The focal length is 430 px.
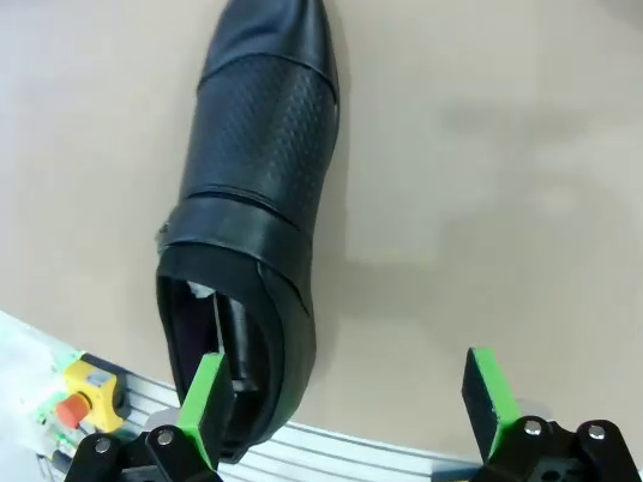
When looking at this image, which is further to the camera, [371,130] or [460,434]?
[460,434]

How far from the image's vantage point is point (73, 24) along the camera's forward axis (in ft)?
0.90

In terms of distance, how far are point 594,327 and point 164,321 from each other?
0.25m

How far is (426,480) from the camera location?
0.45 meters

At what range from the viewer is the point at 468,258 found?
0.24 metres

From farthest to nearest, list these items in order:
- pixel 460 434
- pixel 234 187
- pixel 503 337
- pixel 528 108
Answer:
pixel 460 434, pixel 503 337, pixel 528 108, pixel 234 187

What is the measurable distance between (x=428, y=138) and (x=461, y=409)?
0.18m

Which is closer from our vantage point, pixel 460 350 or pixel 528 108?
pixel 528 108

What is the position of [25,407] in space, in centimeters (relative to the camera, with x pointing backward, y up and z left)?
(-47.9, -23.1, 41.5)

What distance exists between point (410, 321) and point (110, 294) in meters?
0.23

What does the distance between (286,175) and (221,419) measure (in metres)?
0.11

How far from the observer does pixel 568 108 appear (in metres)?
0.21

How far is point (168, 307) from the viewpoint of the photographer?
20.1 cm

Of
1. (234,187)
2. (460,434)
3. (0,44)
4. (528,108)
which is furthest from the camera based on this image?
(0,44)

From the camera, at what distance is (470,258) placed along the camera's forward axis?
9.59 inches

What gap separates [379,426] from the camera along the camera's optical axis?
0.29 m

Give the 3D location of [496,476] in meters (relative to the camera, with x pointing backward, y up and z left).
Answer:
(-0.078, -0.050, -0.036)

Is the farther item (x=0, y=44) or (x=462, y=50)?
(x=0, y=44)

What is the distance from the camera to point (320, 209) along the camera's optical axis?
10.23 inches

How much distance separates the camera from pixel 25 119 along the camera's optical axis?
30.7 cm

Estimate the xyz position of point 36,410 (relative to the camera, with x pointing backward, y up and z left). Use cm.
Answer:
(-49.1, -23.9, 40.5)

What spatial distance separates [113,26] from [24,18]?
0.12m

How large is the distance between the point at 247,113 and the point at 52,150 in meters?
0.22
